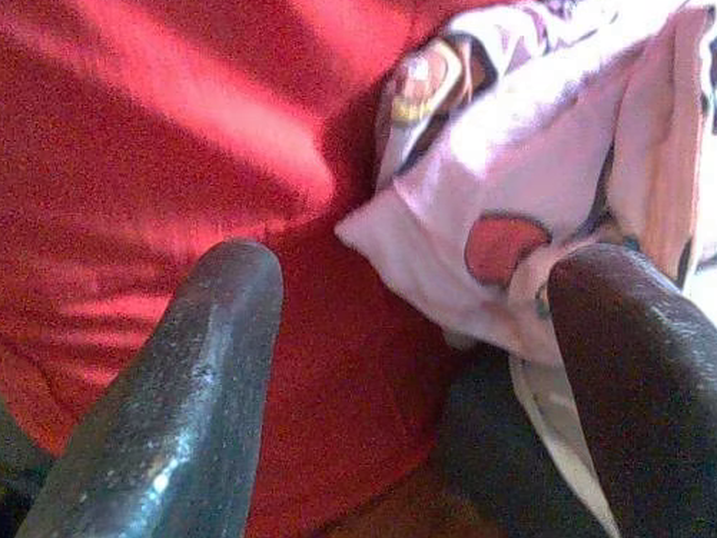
<question>In the actual world, the spot at [699, 29] is how far from the spot at [6, 315]?
A) 73 in B) 43 in C) 16 in D) 26 in</question>
<answer>C</answer>
<question>Which is further off, the spot at [699, 29] or the spot at [96, 109]?
A) the spot at [96, 109] B) the spot at [699, 29]</question>
<answer>B</answer>
<question>Give an estimate of the distance between the spot at [631, 356] and the spot at [133, 265].
A) 17 in B) 11 in</question>
<answer>B</answer>
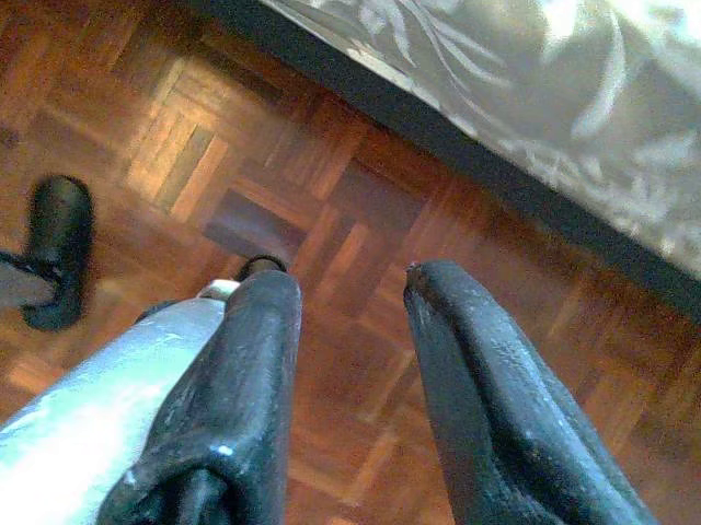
<question>In the actual world, the spot at [403, 479] is how far from the spot at [278, 300]?
A) 46 in B) 71 in C) 29 in D) 110 in</question>
<answer>C</answer>
<question>Which is further off, the spot at [372, 383] or the spot at [130, 101]?
A) the spot at [130, 101] B) the spot at [372, 383]</question>
<answer>B</answer>
<question>Give an estimate of the distance between the spot at [279, 113] and the spot at [18, 353].
A) 6 in B) 20 in C) 4 in D) 11 in</question>
<answer>B</answer>
